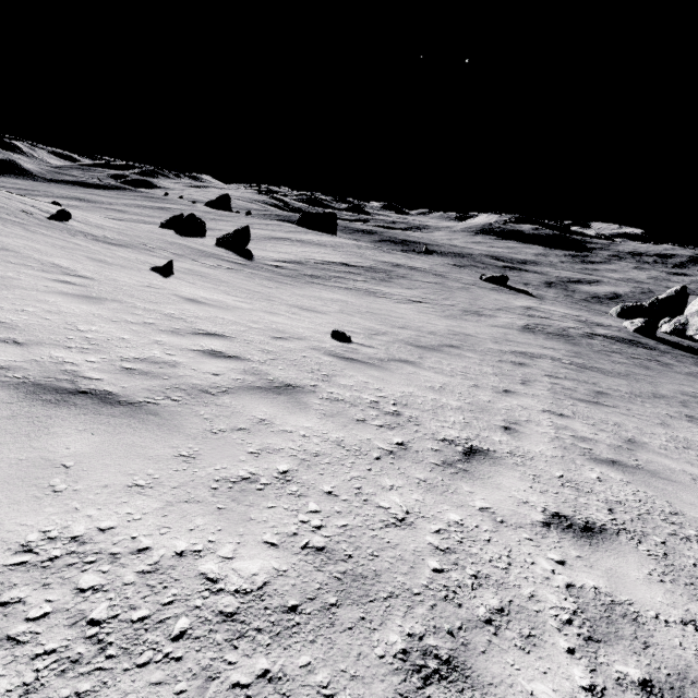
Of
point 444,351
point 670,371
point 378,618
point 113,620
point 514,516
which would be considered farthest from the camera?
point 670,371

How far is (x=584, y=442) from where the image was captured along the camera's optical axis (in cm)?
508

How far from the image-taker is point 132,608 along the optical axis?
1263 mm

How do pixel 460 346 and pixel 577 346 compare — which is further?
pixel 577 346

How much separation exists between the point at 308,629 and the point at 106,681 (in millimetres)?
661

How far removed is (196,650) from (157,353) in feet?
11.1

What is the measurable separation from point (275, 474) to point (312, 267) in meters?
25.9

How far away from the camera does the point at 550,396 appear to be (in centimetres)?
780

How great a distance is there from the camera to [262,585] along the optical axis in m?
1.50

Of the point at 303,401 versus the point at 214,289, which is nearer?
the point at 303,401

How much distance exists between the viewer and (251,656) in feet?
4.00

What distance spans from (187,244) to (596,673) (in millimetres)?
25875

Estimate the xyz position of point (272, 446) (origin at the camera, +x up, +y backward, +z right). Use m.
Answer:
(-0.75, -2.69, -0.59)

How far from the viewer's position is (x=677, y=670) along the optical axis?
168 cm

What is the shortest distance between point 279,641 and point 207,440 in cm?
150

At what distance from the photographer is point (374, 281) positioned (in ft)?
84.3

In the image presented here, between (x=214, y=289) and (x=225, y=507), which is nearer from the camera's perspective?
(x=225, y=507)

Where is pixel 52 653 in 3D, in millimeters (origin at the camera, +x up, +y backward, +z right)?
(-935, -1070, -908)

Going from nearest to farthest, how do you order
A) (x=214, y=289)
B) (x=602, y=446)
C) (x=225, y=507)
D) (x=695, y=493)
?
(x=225, y=507) < (x=695, y=493) < (x=602, y=446) < (x=214, y=289)

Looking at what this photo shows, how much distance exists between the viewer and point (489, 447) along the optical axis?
3.88 meters

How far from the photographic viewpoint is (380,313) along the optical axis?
14.9 m

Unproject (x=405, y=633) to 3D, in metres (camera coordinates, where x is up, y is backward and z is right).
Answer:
(-1.20, -1.47, 0.24)

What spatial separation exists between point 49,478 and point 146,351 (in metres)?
2.43
